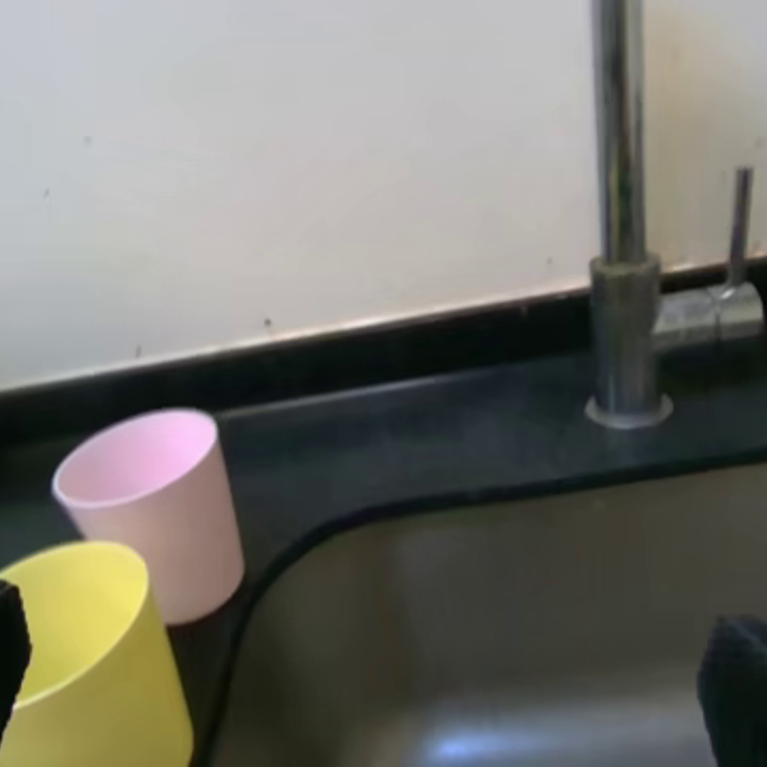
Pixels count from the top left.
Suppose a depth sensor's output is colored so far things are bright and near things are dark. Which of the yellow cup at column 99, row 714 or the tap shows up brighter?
the tap
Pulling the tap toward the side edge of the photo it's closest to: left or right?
right
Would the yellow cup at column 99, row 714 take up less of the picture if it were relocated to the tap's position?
yes
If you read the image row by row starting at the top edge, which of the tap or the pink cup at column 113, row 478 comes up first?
the tap
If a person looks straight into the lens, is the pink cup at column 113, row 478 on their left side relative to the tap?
no
